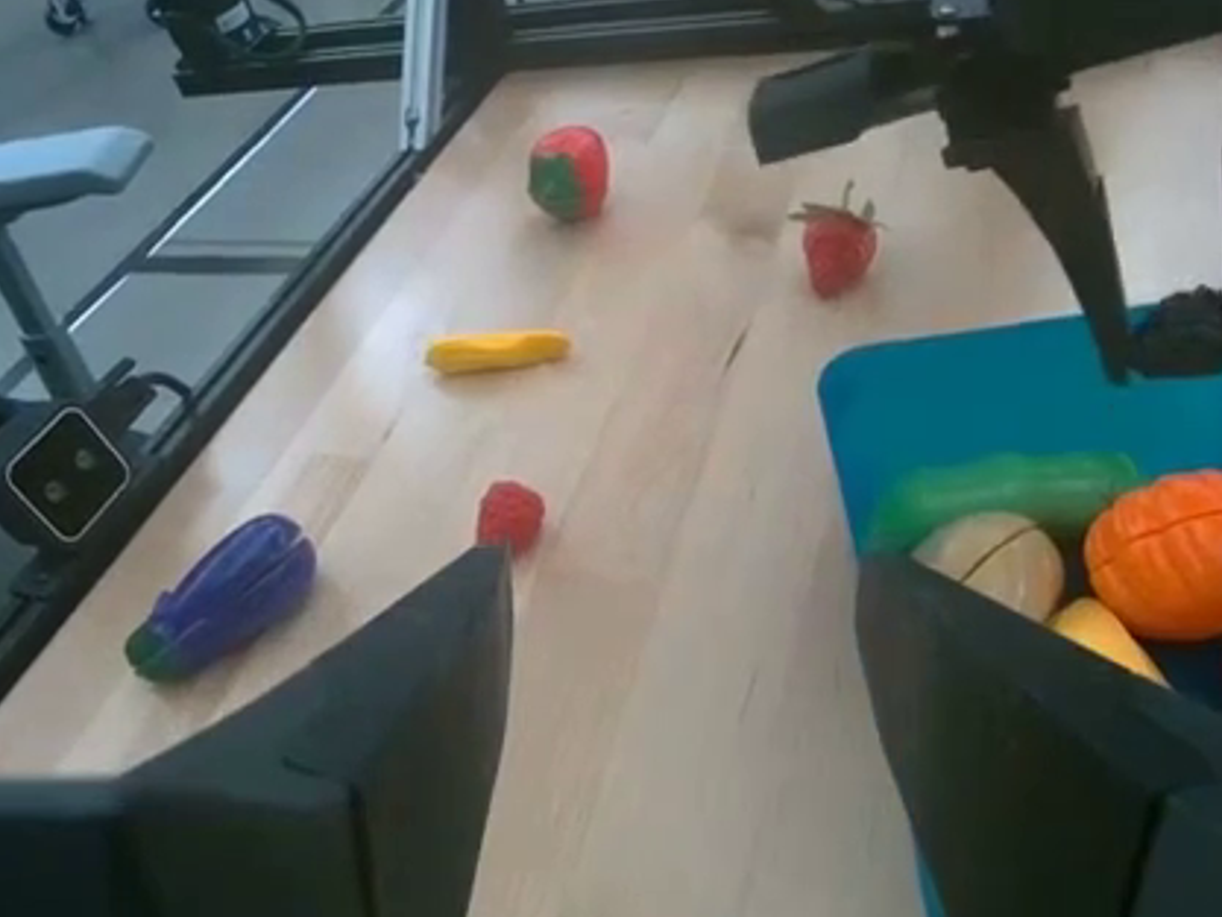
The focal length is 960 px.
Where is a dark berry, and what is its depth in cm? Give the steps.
Location: (1179, 329)
Endpoints: (1169, 297), (1192, 376)
Size in pixels = √((1192 - 1169)² + (376 - 297)²) = 82 px
Actual size ≈ 2.1 cm
Distance = focal length × actual size / size in pixels = 960 × 2.1 / 82 = 24.6 cm
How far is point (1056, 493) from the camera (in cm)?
28.7
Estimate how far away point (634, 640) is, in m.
0.322
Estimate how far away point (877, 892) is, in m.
0.249
